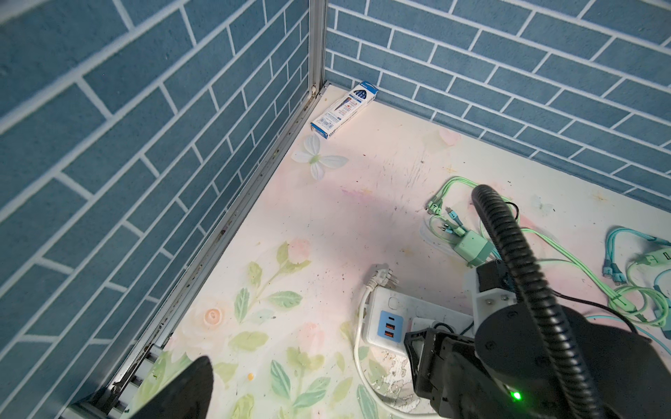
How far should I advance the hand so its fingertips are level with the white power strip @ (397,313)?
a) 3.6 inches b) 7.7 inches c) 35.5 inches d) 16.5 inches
b
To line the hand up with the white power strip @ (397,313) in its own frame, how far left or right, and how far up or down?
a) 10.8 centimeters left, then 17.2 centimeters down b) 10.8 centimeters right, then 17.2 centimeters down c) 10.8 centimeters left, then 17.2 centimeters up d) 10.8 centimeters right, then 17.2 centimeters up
b
